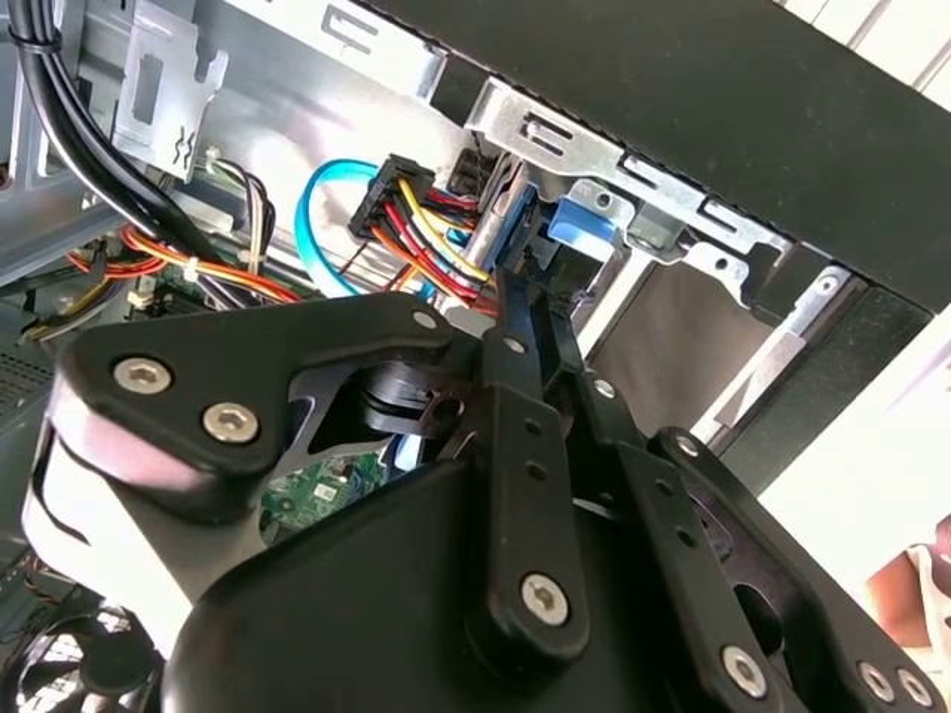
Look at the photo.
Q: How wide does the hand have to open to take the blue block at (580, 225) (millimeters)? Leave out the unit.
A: 10
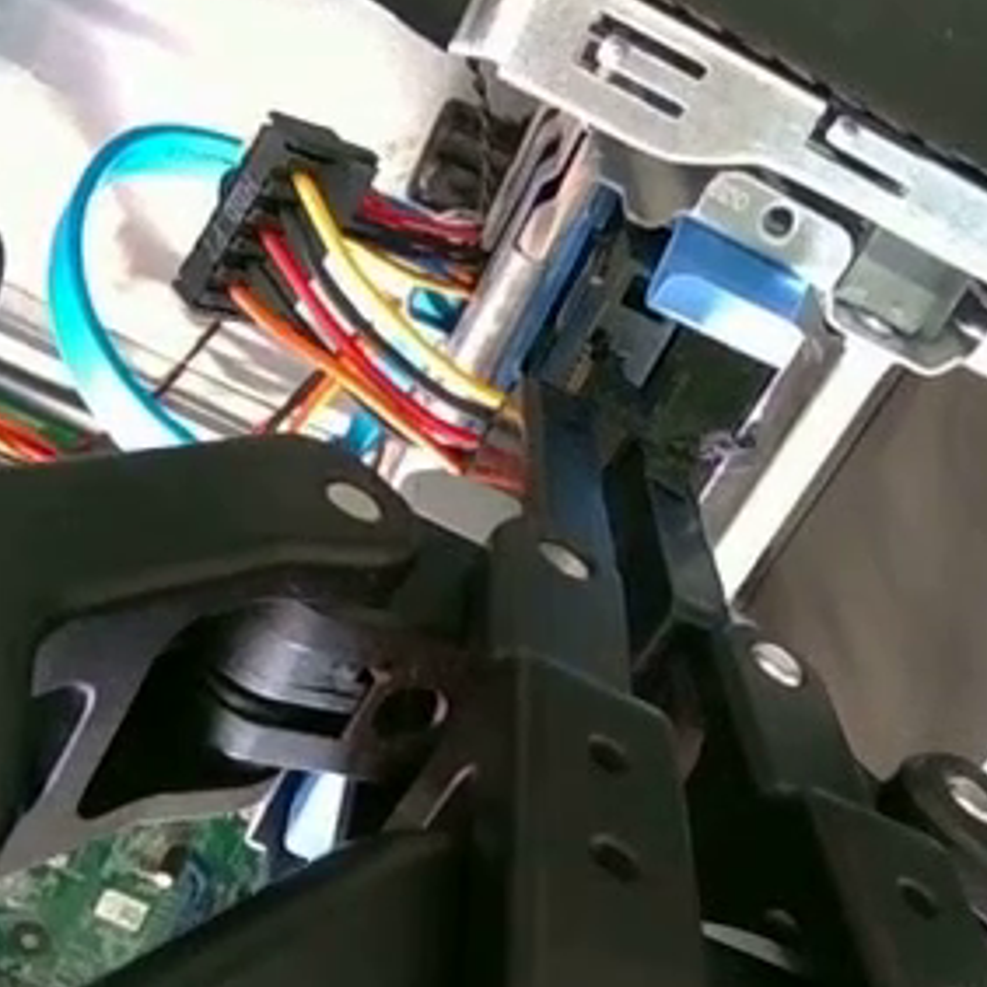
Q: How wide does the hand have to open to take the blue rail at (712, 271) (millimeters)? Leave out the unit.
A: 10
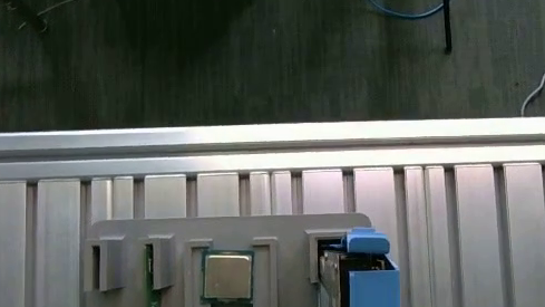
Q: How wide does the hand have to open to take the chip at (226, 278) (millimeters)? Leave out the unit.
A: 33
